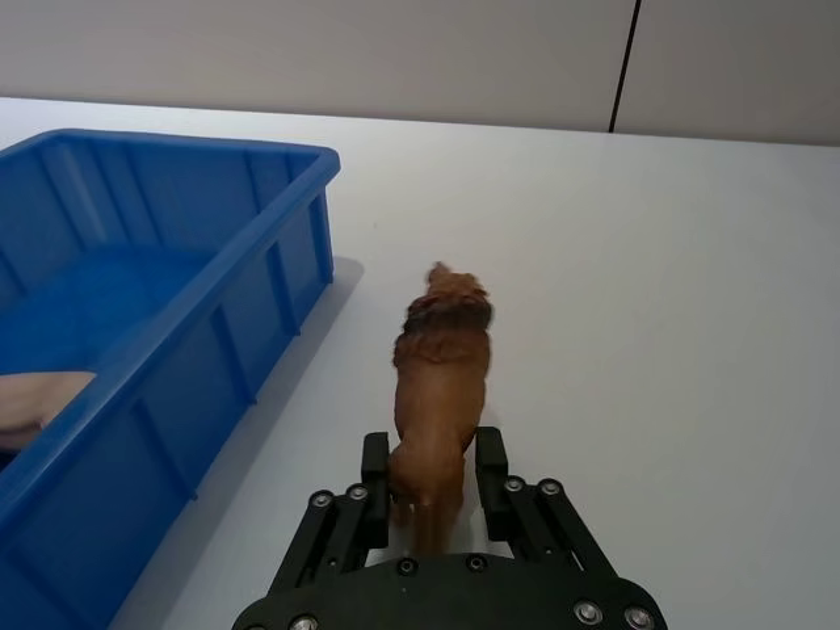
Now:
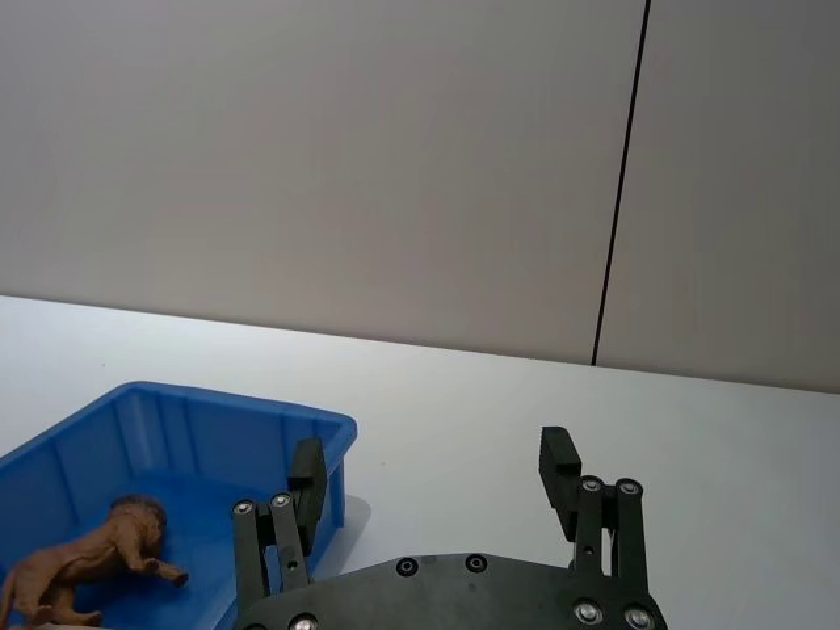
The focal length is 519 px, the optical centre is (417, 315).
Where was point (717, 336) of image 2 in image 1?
[758, 87]
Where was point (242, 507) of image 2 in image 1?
on the gripper
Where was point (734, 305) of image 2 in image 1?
[786, 42]
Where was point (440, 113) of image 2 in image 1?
out of view
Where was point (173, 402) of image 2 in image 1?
[112, 149]
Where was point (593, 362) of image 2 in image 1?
[611, 130]
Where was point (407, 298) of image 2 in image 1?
[392, 62]
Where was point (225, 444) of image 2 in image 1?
[184, 200]
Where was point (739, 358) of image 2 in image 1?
[779, 115]
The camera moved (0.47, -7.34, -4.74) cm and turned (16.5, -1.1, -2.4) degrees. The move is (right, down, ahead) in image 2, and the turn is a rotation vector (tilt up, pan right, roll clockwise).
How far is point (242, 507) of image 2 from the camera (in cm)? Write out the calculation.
In image 1: it moves with the camera, so can't triangulate
Depth by eye ≈ 14.0 cm
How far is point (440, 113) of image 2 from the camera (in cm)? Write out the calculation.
In image 1: out of view, so can't triangulate
Depth by eye ≈ 50.6 cm
